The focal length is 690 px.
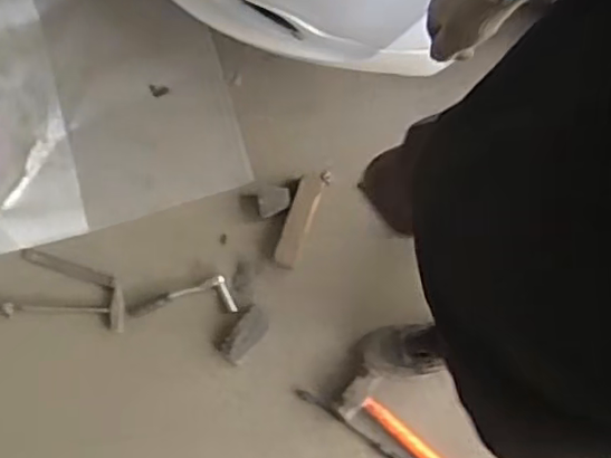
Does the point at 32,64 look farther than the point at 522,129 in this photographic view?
Yes

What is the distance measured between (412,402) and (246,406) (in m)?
0.33

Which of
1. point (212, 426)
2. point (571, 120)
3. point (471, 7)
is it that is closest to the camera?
point (571, 120)

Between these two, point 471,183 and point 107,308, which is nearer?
point 471,183

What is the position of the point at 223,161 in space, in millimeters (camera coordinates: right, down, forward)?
(-174, -144, 1473)

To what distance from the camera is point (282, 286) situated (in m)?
1.43

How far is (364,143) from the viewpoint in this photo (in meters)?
1.50

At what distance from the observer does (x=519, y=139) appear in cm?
57.5

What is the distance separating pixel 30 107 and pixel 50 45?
15.7cm

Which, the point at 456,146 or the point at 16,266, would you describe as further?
the point at 16,266

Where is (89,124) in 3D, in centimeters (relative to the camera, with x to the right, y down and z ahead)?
(-46.2, -22.4, 147.6)

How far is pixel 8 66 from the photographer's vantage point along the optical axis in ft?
4.90

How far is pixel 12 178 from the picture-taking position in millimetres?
1460

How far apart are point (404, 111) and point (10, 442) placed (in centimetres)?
106.7

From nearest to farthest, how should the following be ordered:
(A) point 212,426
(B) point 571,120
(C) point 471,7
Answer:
(B) point 571,120 → (C) point 471,7 → (A) point 212,426

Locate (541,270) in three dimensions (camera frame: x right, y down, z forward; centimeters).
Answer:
(19.1, 3.4, 56.2)

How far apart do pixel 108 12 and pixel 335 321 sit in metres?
0.86

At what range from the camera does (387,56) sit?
3.904ft

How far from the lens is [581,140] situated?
56.2cm

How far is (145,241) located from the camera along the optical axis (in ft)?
4.73

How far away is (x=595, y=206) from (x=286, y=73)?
1035 millimetres

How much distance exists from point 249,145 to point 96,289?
0.43 metres

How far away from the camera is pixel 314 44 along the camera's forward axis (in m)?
1.22
